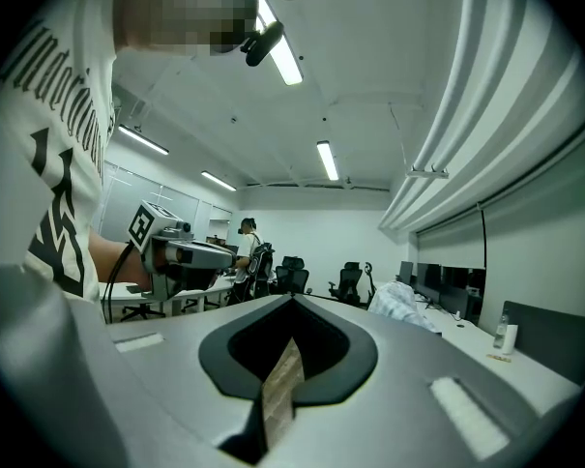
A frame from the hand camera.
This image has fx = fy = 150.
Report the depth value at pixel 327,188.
about 442cm
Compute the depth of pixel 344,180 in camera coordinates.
about 320cm
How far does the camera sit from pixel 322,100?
about 166cm
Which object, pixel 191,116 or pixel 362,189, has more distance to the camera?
pixel 362,189
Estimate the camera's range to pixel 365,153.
about 259cm
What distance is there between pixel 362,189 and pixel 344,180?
about 116cm
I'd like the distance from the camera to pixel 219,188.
about 456cm
